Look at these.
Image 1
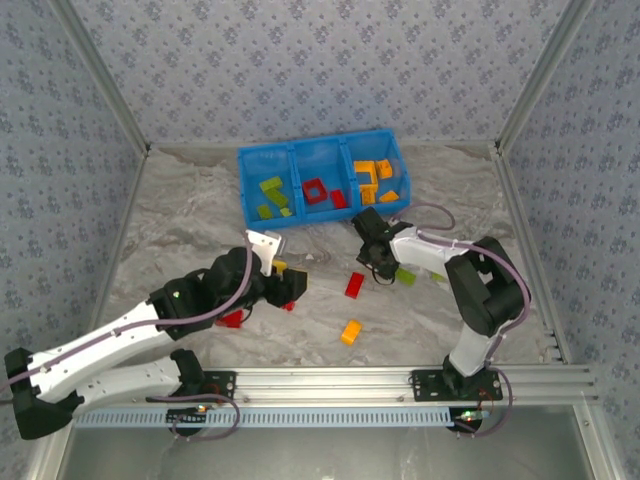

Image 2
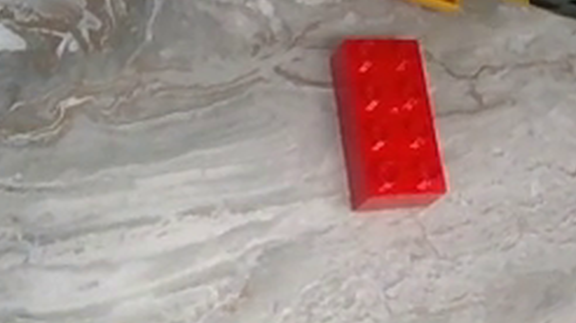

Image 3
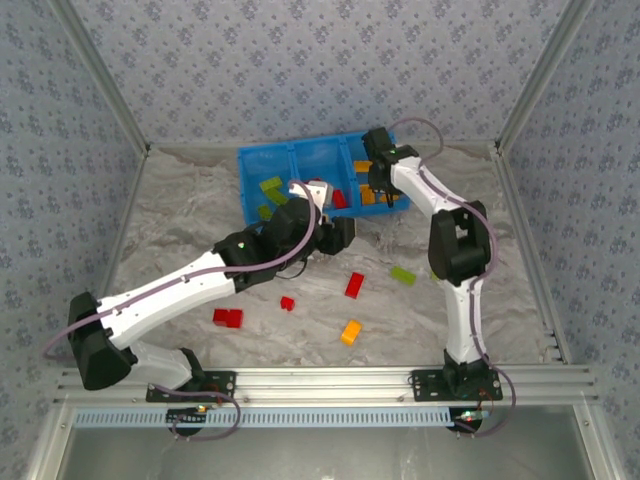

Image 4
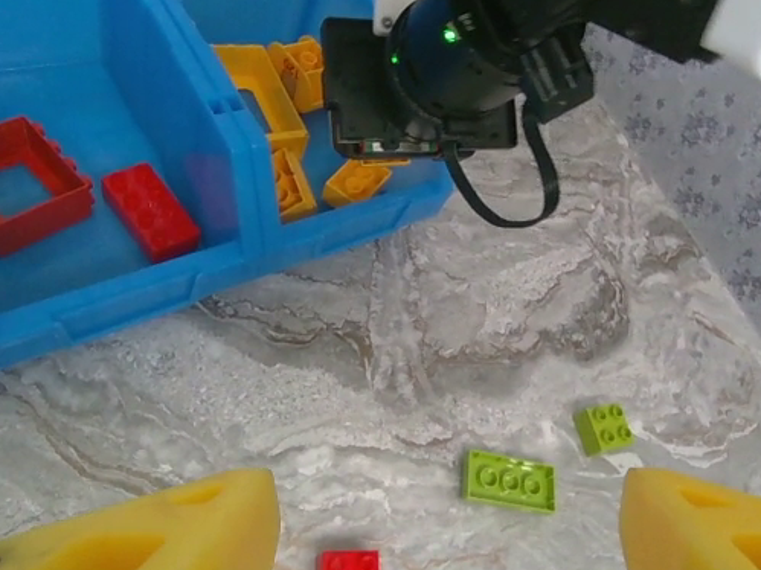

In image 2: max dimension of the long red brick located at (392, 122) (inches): 2.6
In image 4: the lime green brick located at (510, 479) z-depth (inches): 15.5
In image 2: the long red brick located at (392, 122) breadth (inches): 1.4
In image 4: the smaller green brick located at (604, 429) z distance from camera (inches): 17.0
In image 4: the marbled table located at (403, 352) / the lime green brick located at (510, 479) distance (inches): 4.4
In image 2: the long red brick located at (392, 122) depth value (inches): 13.7
